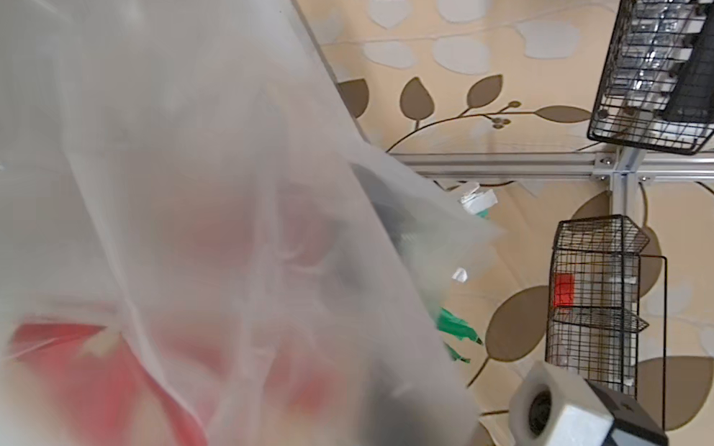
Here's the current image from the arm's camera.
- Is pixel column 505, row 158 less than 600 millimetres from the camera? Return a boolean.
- false
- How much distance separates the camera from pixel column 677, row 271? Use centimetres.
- roughly 77.1 centimetres
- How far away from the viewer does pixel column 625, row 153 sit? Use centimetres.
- roughly 78.7 centimetres
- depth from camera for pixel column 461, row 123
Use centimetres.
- roughly 80.7 centimetres
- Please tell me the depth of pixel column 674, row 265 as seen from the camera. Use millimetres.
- roughly 776 millimetres
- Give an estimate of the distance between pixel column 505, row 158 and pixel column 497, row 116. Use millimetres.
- roughly 114 millimetres
